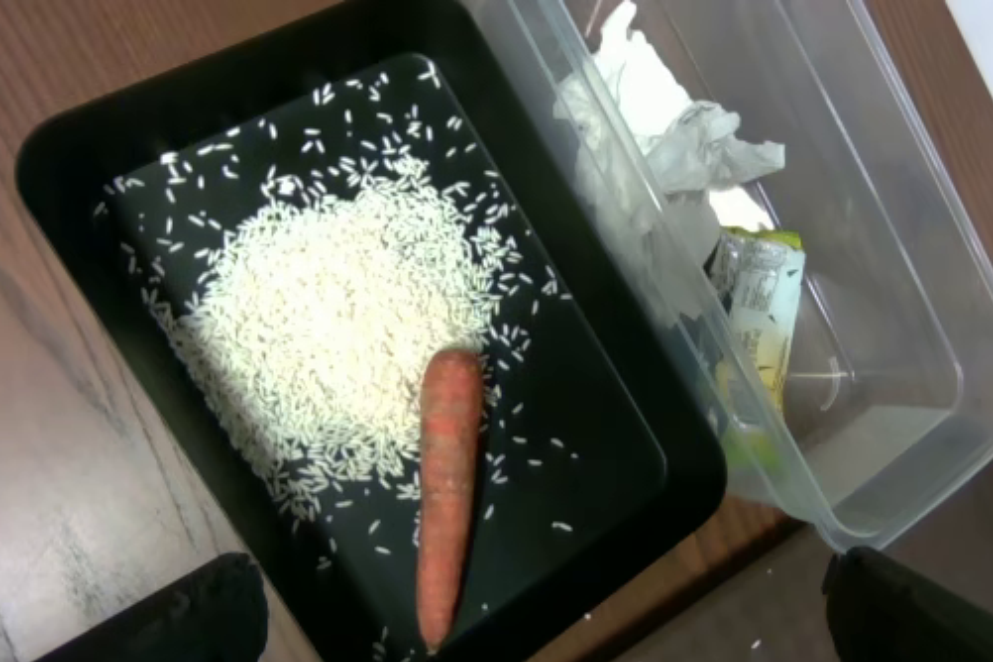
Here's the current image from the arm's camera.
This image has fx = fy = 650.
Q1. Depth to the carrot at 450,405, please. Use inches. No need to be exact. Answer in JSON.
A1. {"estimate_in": 11}

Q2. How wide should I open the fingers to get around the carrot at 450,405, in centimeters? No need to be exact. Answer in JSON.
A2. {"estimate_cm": 2}

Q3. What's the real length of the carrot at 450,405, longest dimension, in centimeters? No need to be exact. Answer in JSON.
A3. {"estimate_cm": 13}

